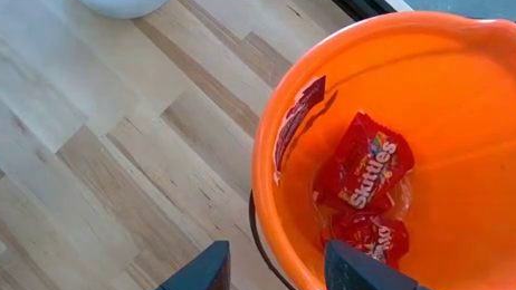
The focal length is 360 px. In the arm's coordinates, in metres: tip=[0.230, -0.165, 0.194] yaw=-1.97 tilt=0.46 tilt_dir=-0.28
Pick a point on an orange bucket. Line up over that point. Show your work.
Orange bucket: pixel (421, 148)
Going straight down, the gripper lands at: (278, 244)
Error right in the image ~ 0.115 m
Error up in the image ~ 0.071 m
Image right, in the arm's axes = (cos(yaw), sin(yaw)) = (cos(-1.97), sin(-1.97)) = (-0.389, -0.921)
Image up, in the arm's axes = (-sin(yaw), cos(yaw)) = (0.921, -0.389)
Move = error right * image right + error up * image up = 0.115 * (-0.389, -0.921) + 0.071 * (0.921, -0.389) = (0.021, -0.134) m
New position = tip + move = (0.230, -0.165) + (0.021, -0.134) = (0.251, -0.299) m
Length of the move = sqrt(0.021**2 + (-0.134)**2) = 0.136 m
Lined up before moving (within 0.02 m)? 0.136 >= 0.02, so no
